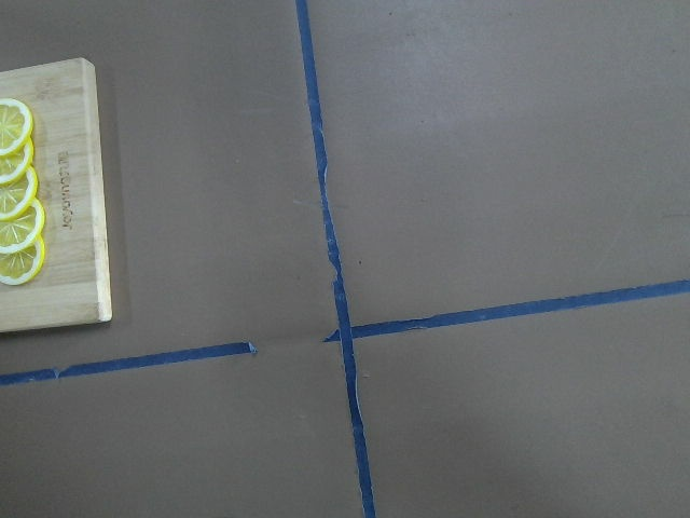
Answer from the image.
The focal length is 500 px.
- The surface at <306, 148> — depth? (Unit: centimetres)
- 43.6 centimetres
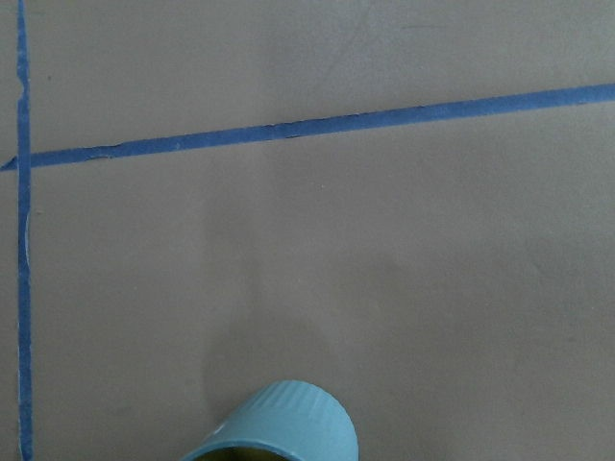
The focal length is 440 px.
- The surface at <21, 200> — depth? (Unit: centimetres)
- 30.8 centimetres
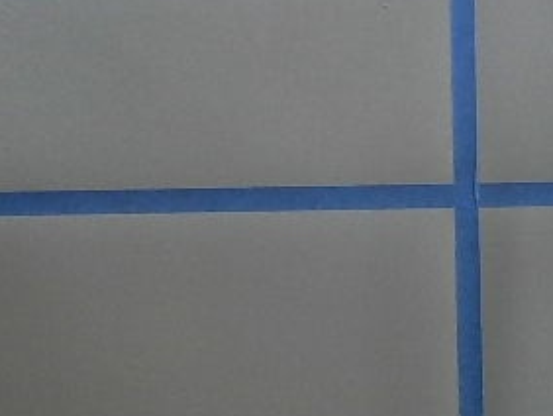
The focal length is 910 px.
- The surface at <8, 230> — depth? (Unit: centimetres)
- 37.6 centimetres
